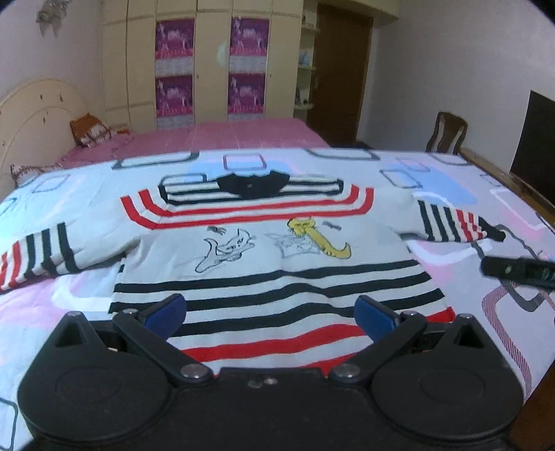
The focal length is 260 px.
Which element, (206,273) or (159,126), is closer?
(206,273)

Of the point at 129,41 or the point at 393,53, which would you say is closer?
the point at 129,41

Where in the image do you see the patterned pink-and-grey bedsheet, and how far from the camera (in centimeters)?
(451,264), 36.1 centimeters

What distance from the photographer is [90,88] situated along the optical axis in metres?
1.604

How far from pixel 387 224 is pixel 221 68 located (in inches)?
99.38

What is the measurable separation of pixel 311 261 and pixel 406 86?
3.062 m

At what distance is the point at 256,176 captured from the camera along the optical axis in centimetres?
57.8

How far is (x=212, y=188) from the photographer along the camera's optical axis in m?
0.520

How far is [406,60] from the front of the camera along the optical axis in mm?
2194

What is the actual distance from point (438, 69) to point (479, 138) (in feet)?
2.844

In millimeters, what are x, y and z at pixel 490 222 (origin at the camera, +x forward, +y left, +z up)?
(524, -602, 36)

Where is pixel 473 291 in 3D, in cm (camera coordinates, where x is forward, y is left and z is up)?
(31.1, -32.0, -8.8)

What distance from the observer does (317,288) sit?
0.304 meters

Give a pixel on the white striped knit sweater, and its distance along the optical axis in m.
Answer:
(270,249), 0.365 m

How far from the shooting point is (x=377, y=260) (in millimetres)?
351

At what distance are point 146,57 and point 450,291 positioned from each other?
9.350 ft

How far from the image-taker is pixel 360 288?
0.307m

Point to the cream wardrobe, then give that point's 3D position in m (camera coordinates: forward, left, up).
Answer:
(211, 63), at (2.119, 0.613, 1.731)

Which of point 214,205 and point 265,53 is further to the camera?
point 265,53

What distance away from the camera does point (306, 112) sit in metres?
3.031
